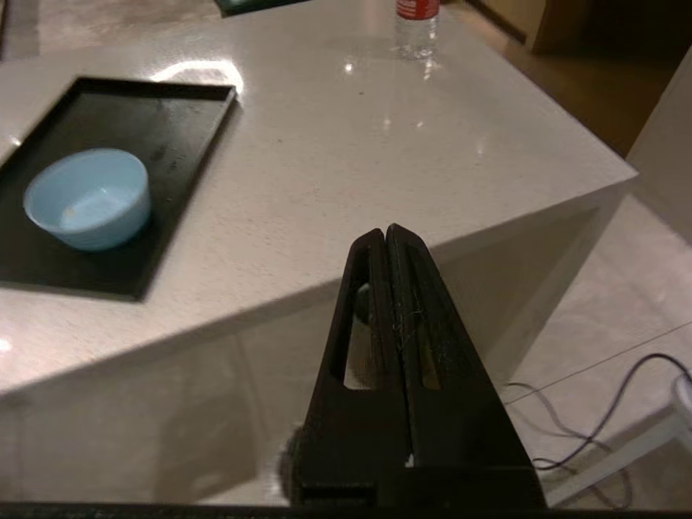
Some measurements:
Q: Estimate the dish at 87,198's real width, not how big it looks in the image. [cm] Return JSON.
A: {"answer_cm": 12.5}
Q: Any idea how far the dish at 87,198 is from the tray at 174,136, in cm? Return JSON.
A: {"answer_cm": 13.6}
